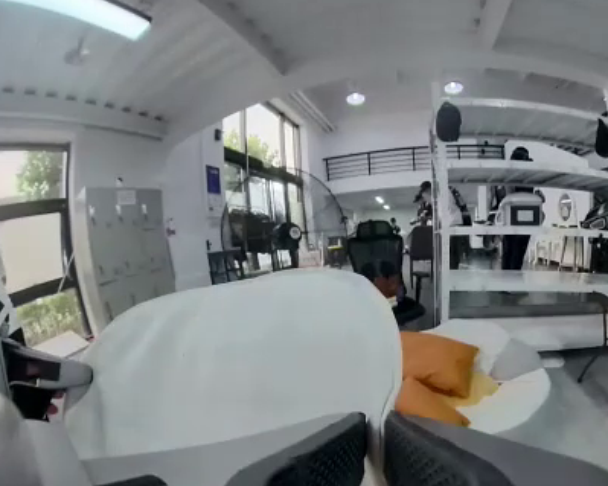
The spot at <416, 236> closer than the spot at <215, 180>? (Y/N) Y
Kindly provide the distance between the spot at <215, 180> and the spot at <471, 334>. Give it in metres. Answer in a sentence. The segment joining the spot at <215, 180> and the spot at <471, 334> has a length of 4.26 metres.
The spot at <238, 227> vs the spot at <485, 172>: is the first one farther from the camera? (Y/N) Y
